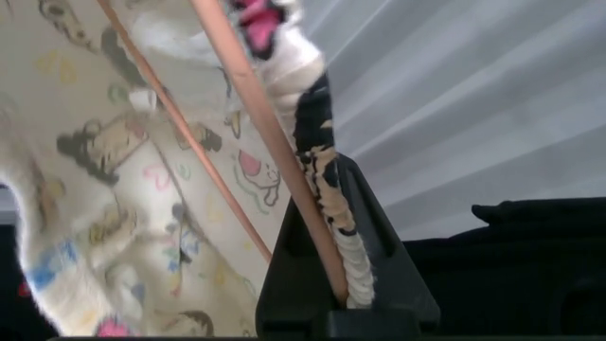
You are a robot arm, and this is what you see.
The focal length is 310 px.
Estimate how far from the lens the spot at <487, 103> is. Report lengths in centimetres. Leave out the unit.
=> 102.3
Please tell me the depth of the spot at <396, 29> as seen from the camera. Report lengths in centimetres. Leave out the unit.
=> 120.1
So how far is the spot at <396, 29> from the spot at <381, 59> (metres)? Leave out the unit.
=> 0.137
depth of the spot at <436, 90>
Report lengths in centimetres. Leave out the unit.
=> 116.5
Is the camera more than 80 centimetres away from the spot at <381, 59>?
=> yes
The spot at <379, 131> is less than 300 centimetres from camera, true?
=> yes
